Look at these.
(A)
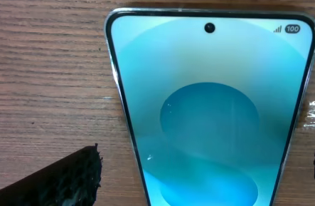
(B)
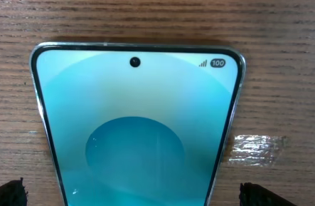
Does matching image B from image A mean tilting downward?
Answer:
No
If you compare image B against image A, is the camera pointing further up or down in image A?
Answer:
Down
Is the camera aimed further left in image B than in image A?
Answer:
No
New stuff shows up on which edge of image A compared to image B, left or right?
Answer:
Left
